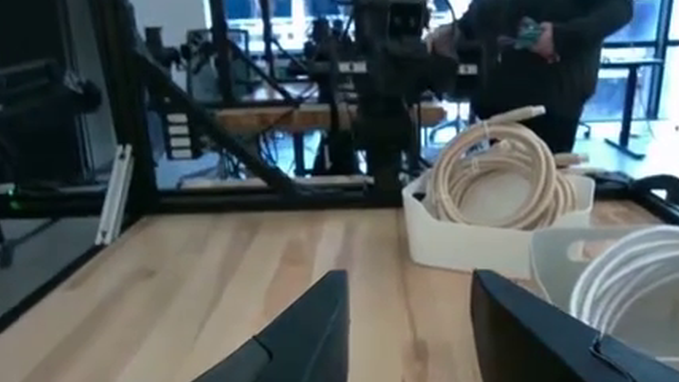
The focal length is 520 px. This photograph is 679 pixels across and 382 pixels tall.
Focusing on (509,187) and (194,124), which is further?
(194,124)

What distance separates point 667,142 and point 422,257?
14.481 ft

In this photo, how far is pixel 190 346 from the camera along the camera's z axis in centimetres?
45.0

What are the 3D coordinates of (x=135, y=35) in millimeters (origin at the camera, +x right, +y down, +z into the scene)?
(-280, -214, 745)

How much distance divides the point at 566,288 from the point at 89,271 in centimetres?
51.3

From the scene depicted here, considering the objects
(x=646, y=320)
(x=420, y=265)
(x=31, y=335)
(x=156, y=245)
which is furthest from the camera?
(x=156, y=245)

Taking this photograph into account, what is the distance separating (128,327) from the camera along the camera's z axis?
1.590ft

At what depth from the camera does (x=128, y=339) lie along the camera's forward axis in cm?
46.4

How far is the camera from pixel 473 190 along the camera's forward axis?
1.960 feet

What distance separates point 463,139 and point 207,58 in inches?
71.69

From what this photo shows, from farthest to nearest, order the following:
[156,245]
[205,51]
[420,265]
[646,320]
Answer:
[205,51], [156,245], [420,265], [646,320]

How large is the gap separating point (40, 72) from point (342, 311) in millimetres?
908

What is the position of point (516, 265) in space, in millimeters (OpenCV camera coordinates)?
(182, 76, 521)

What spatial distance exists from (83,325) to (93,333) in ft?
0.078

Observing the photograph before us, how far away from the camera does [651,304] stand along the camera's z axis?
1.403ft

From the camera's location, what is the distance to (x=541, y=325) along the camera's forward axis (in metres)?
0.080

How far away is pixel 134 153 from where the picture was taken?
2.542 feet

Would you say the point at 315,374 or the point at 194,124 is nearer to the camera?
the point at 315,374

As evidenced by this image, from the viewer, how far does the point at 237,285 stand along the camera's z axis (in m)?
0.553

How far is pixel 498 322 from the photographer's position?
0.094 m

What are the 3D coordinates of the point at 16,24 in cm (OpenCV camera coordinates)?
(-192.2, -99.0, 324.8)

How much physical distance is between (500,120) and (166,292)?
0.407m

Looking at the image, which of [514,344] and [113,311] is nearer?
[514,344]
